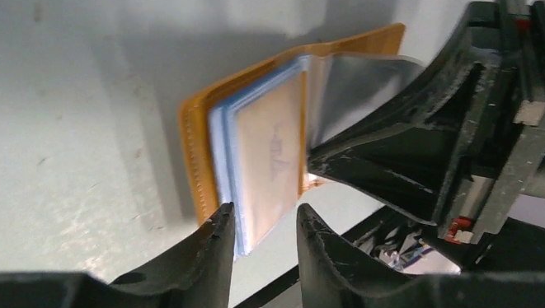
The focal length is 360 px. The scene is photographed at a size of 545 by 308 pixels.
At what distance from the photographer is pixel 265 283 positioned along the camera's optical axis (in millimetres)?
277

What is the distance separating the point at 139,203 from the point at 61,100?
0.194ft

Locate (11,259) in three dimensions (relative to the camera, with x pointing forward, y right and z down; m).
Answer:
(0.136, -0.103, 0.042)

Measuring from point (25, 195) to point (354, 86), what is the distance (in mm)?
167

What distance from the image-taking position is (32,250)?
140 mm

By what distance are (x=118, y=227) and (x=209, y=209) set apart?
0.140ft

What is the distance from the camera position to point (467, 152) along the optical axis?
15.1 centimetres

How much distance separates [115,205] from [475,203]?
0.523ft

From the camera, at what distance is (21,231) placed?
5.27 inches

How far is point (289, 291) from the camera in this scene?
0.304 m

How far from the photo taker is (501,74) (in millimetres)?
126

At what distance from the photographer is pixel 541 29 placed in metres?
0.133

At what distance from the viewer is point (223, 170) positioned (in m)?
0.162

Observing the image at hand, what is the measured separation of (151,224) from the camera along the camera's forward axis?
0.173 m

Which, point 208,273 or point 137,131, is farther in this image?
point 137,131

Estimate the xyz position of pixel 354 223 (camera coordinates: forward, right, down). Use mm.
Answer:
(327, 76, 65)

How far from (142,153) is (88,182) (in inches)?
0.94

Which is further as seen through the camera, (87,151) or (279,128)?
(279,128)

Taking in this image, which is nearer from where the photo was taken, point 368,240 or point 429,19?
point 429,19

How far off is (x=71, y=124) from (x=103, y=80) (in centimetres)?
2.0

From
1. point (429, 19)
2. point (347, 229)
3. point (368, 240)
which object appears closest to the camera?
point (429, 19)

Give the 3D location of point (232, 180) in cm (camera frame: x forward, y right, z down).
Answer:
(16.5, -1.8, 1.3)

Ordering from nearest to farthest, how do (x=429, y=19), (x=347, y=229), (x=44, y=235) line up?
(x=44, y=235), (x=429, y=19), (x=347, y=229)
